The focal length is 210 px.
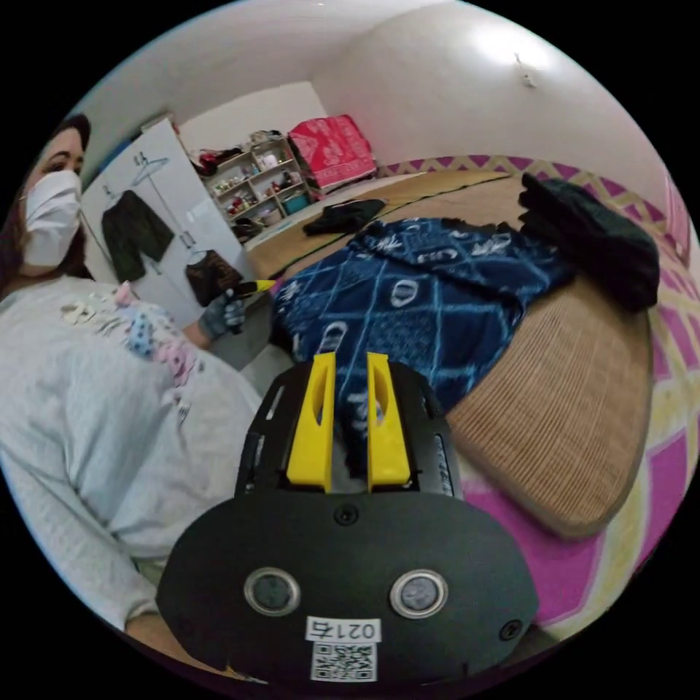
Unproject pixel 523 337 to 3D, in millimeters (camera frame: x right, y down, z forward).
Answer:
(206, -21, 197)

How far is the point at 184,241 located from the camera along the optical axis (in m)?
1.661

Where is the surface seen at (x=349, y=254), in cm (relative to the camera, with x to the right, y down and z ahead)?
(-0.7, -26.1, 50.4)

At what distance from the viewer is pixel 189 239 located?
5.515ft

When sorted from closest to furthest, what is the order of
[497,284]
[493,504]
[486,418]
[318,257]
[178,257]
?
[493,504]
[486,418]
[497,284]
[318,257]
[178,257]

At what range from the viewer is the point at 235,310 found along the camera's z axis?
475 millimetres

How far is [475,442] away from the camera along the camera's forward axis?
0.156m

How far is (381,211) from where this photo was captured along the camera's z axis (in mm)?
841

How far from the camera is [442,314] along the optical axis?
0.257 metres

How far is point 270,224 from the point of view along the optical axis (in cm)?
240.9

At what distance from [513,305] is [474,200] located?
2.621 ft

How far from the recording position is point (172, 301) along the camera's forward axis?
1.948m

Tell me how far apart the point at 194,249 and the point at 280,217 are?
49.36 inches

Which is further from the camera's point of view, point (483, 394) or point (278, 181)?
point (278, 181)

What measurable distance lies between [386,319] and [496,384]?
0.561 ft

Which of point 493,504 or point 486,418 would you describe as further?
point 486,418

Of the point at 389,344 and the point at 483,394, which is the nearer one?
the point at 483,394

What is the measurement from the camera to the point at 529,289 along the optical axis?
218 mm

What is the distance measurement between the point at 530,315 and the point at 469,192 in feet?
3.242

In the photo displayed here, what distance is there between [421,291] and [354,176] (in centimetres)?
301.3

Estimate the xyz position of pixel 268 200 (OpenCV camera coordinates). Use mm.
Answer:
(-1163, -2139, 2263)

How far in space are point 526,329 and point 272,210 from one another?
3.239m

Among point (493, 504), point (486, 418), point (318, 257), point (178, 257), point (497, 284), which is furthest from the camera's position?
point (178, 257)
